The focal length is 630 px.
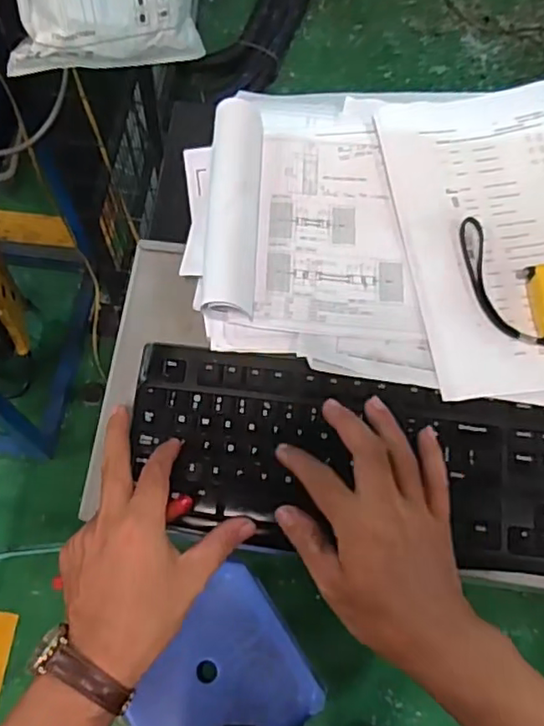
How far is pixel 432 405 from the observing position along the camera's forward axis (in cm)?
51.6

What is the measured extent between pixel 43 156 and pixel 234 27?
133.3 centimetres

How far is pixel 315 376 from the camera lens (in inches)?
20.47

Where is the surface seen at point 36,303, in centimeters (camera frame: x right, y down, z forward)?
(-68.1, -16.9, 175.6)

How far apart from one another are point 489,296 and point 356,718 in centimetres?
116.7

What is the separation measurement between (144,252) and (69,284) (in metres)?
1.355

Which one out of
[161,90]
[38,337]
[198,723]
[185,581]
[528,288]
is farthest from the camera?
[161,90]

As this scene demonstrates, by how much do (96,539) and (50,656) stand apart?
0.077m

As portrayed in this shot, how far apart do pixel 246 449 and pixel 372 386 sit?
114 millimetres

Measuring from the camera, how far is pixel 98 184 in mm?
1329

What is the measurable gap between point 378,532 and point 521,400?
0.191 meters

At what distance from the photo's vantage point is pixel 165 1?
0.718 m

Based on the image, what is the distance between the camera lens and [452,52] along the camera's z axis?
2.390 meters

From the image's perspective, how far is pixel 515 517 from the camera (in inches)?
19.22

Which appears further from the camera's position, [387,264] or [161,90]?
[161,90]

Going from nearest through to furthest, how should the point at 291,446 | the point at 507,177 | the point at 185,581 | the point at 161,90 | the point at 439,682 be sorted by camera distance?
the point at 439,682 → the point at 185,581 → the point at 291,446 → the point at 507,177 → the point at 161,90

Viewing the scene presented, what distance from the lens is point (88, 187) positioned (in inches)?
52.01

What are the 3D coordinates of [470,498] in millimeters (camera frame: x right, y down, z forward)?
(151, 105, 493)

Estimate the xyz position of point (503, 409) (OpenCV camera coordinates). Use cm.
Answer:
(18.2, 3.8, 51.7)

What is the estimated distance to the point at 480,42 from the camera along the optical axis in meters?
2.432

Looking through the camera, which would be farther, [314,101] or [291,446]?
[314,101]

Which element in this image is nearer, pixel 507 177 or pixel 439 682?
pixel 439 682

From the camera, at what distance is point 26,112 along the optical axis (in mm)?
1055
